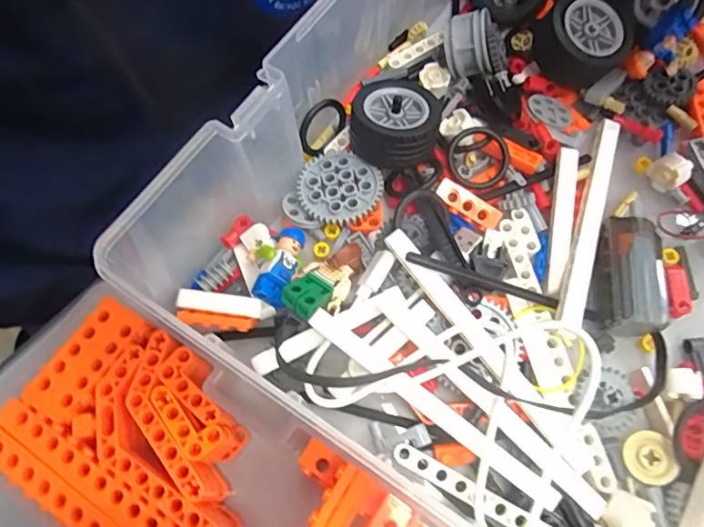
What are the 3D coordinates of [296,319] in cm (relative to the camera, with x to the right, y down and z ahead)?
(-2.3, 2.4, 21.8)

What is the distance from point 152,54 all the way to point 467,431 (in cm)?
25.1

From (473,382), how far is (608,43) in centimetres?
17.3

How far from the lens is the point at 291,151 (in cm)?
25.0

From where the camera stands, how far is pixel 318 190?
0.799ft

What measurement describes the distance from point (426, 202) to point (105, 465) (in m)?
0.168

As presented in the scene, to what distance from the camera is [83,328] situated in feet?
0.673

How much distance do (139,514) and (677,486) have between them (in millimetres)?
199

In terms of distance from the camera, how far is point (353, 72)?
0.913 ft

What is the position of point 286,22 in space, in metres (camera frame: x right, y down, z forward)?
(-0.041, -0.150, 0.320)

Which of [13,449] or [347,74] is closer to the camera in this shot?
[13,449]

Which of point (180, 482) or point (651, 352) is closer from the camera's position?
point (180, 482)

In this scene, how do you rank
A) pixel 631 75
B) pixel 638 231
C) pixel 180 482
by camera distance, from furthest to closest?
pixel 631 75
pixel 638 231
pixel 180 482

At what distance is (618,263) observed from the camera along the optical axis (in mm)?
217

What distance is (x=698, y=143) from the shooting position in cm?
24.8

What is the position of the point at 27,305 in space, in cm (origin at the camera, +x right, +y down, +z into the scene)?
(-16.9, 2.2, 27.0)

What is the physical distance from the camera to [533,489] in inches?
7.83

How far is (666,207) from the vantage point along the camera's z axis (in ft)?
0.811

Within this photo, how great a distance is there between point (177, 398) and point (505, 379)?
0.415 feet

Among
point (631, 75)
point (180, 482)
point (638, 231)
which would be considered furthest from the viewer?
point (631, 75)

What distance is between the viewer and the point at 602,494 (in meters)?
0.198

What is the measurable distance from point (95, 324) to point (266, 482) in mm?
94

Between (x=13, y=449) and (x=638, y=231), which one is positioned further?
(x=638, y=231)
